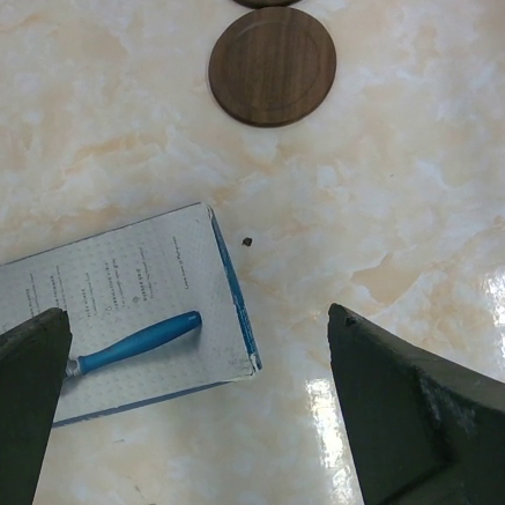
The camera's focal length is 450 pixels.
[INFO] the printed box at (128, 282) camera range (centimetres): 29.2
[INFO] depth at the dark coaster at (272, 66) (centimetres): 32.0
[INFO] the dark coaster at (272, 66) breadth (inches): 3.5
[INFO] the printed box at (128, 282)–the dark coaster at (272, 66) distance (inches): 7.2
